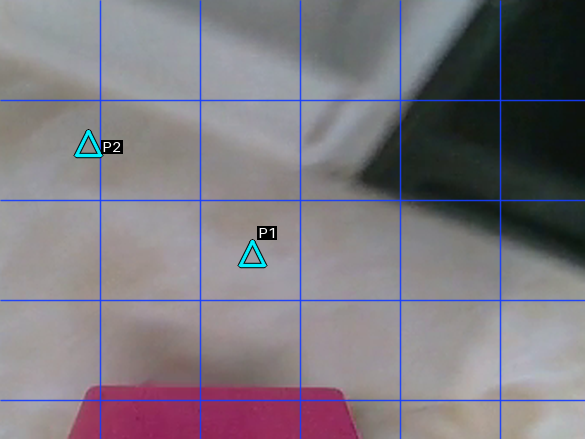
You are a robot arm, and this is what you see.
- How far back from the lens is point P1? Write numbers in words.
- twenty-two centimetres
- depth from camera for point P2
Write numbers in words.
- twenty-one centimetres
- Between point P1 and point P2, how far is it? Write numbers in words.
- six centimetres
